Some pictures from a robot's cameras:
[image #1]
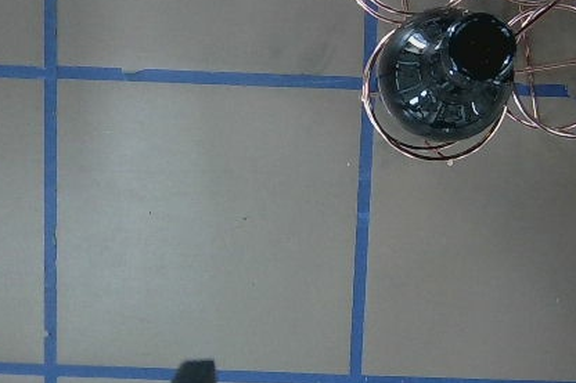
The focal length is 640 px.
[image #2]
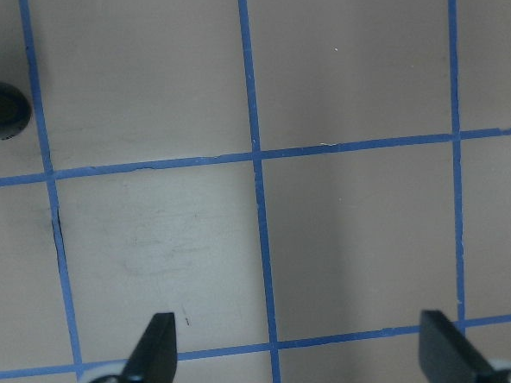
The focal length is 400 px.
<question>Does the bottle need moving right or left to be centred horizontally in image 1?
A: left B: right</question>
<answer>A</answer>
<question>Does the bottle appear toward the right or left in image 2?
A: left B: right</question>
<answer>A</answer>
